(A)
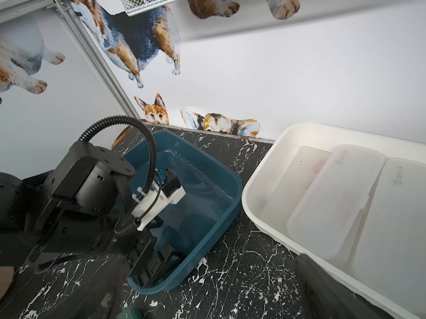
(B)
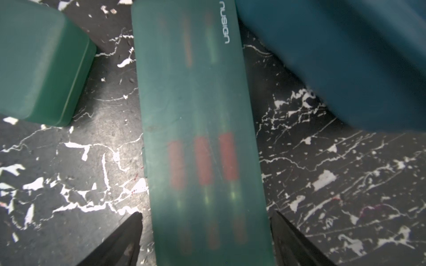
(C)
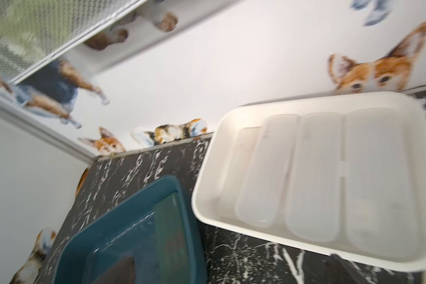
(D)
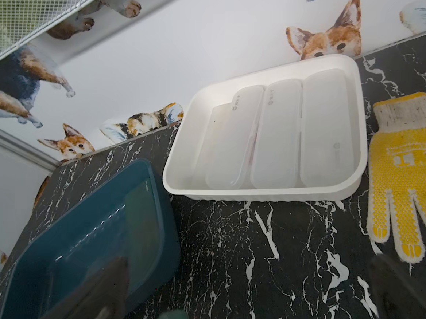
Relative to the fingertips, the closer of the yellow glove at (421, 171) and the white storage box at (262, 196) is the white storage box.
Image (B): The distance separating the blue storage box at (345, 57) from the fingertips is 0.11 meters.
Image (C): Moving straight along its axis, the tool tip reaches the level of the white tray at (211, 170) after 0.29 meters.
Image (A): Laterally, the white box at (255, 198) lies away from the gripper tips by 0.08 meters right.
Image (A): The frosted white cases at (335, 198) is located 0.28 meters from the end effector's fingertips.
